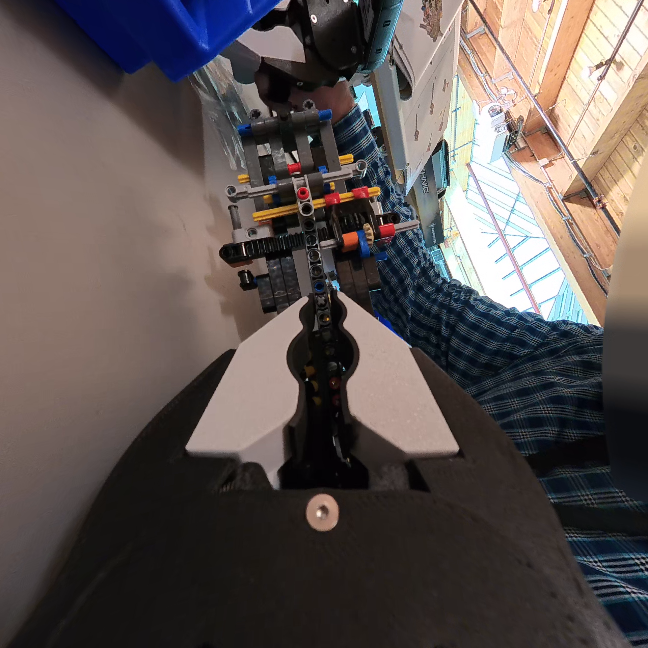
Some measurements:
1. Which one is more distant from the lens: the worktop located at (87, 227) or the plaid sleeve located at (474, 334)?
the plaid sleeve
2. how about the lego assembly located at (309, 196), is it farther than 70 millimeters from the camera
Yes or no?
yes
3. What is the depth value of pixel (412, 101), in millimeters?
466 millimeters
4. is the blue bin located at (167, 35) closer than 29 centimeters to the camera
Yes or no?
yes
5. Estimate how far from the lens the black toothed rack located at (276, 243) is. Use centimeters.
14.7 centimeters
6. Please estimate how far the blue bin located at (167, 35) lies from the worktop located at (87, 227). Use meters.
0.101 meters
